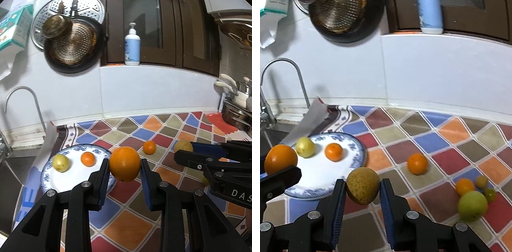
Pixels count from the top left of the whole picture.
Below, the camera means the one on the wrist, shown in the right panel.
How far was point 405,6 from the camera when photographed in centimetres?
38.3

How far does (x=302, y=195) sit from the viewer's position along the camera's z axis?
0.254 m

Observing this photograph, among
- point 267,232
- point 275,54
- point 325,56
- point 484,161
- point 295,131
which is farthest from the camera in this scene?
point 275,54

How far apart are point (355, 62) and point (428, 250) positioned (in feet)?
1.555

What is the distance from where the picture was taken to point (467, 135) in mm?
401

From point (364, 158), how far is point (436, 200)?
16.7 centimetres

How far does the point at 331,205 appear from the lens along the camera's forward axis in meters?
0.082

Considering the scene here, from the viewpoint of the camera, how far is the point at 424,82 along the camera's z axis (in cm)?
42.6

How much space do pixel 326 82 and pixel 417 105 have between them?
0.304 m

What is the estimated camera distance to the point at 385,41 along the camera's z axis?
397 mm

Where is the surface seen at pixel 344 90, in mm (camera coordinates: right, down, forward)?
(-132, -115, 514)

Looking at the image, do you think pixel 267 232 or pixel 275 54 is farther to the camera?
pixel 275 54

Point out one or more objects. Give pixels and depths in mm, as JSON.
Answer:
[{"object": "tangerine", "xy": [417, 164], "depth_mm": 294}, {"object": "green apple", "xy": [472, 205], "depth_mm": 196}, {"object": "brown speckled pear", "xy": [363, 186], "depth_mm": 106}]

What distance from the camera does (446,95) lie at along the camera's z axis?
0.424 m

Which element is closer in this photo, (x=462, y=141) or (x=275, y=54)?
(x=462, y=141)

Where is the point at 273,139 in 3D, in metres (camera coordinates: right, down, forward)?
(-0.401, 0.043, 0.492)

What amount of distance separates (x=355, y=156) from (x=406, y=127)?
17.2 cm

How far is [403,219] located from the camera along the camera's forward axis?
74 millimetres
